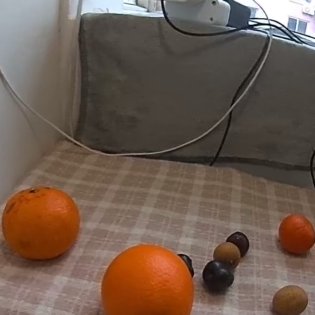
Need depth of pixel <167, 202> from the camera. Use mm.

Its depth is about 365mm.

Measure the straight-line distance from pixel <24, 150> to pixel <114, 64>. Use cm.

Just about 16.8cm.

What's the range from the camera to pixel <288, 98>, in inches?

It's roughly 16.3in from the lens.

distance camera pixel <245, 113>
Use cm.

Depth: 43.6cm.

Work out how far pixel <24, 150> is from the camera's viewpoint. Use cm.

Pixel <24, 150> sits about 38.2cm away.

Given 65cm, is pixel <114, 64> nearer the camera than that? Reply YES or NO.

YES

